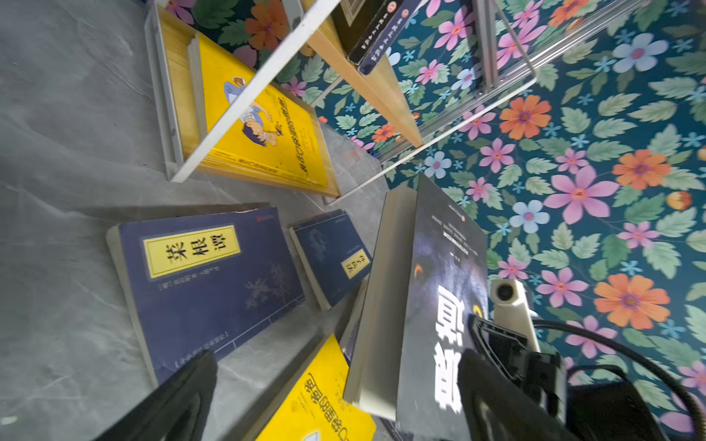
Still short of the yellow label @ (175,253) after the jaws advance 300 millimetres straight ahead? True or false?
False
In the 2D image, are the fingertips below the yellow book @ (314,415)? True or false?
False
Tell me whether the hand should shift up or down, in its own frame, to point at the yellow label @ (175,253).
Down
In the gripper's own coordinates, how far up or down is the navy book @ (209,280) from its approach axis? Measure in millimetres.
Down by 68 millimetres
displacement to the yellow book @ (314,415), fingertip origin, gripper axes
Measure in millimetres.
Left by 24 millimetres / down by 221 millimetres / forward by 97 millimetres
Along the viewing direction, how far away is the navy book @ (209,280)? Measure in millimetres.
242 millimetres
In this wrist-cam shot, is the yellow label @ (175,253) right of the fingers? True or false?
False
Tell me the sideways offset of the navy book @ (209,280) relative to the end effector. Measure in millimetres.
Left by 124 millimetres
